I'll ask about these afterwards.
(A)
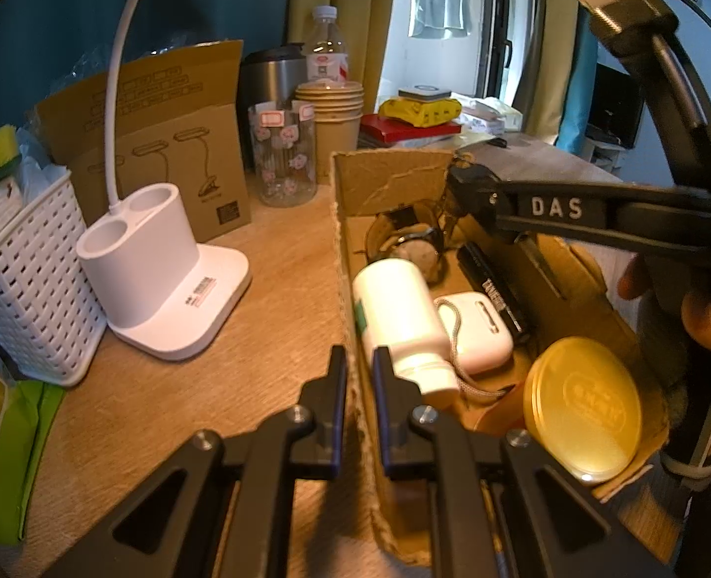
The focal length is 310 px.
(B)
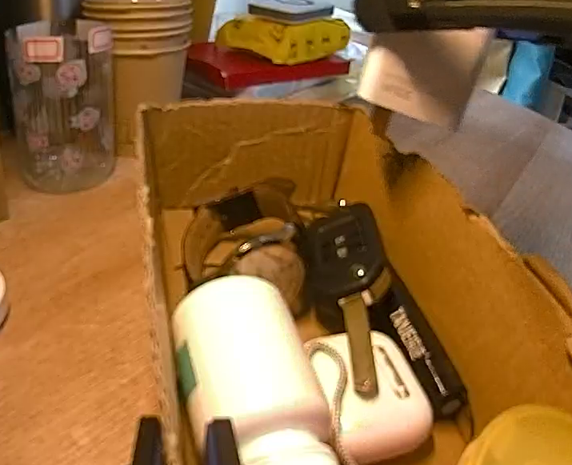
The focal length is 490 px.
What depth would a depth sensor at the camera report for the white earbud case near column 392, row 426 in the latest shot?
15.1 centimeters
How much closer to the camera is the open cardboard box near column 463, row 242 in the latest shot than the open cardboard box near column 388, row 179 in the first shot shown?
6.2 centimeters
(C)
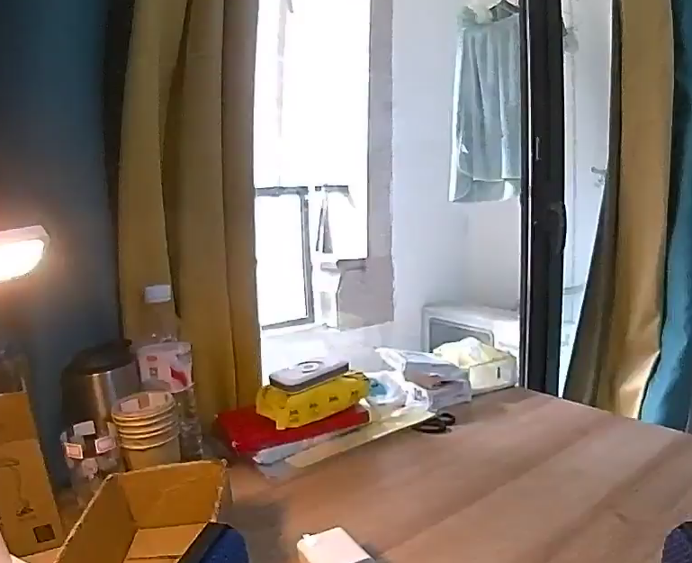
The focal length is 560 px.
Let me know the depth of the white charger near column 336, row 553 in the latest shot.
41.2 centimeters
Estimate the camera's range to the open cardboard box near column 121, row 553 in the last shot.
44.2 centimeters
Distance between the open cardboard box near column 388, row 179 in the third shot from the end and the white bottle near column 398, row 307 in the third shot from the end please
15.4 centimeters
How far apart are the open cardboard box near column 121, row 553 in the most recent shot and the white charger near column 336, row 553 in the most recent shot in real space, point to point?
20.9 centimeters
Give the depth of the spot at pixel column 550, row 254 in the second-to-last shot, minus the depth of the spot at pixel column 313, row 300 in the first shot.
11.4 centimeters
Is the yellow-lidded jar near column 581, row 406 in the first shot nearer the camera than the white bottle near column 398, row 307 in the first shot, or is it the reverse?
the yellow-lidded jar
